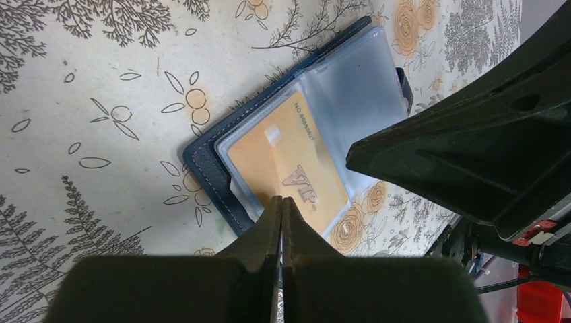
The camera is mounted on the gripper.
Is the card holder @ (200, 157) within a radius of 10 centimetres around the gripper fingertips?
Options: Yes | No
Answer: Yes
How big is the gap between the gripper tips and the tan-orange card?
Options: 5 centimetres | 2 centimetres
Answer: 2 centimetres
